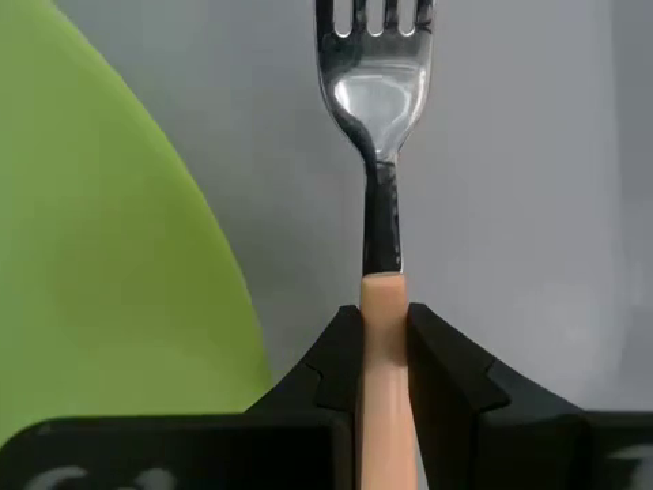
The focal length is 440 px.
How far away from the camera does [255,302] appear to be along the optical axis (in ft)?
0.39

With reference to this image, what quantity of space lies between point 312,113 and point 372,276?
0.05 m

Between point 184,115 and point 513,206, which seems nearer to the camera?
point 184,115

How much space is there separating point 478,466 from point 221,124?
0.09 meters

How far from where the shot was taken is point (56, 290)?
3.49 inches

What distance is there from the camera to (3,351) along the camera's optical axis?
0.291ft

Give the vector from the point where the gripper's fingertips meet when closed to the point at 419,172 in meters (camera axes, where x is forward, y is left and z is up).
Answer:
(0.027, -0.015, 0.043)

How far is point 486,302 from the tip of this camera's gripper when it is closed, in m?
0.07

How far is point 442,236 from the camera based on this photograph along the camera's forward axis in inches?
5.65

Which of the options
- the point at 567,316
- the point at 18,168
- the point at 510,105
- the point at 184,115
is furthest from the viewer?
the point at 567,316

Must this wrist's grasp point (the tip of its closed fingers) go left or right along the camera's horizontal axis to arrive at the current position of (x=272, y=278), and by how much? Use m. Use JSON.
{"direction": "left", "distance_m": 0.029}

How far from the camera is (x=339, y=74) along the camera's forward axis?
0.320 ft

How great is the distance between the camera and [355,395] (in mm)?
69

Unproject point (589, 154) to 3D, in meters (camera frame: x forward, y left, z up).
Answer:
(0.171, -0.105, 0.036)

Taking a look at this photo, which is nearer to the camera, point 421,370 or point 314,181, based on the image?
point 421,370

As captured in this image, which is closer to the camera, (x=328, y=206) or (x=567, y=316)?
(x=328, y=206)

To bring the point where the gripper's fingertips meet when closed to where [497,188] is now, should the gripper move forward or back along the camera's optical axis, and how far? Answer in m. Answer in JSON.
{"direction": "forward", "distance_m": 0.043}

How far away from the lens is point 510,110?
0.15m

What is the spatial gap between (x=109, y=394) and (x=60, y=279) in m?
0.03

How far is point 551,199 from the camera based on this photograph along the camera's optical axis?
0.17 metres

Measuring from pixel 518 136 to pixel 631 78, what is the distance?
0.06m

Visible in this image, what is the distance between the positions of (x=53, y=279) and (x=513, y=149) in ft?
0.47

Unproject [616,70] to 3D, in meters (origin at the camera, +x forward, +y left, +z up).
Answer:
(0.170, -0.115, 0.070)

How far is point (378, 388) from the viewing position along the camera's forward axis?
0.10 meters

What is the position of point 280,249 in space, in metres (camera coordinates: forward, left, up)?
(0.119, 0.012, -0.001)

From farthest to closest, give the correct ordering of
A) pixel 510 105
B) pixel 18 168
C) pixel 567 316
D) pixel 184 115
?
pixel 567 316, pixel 510 105, pixel 184 115, pixel 18 168
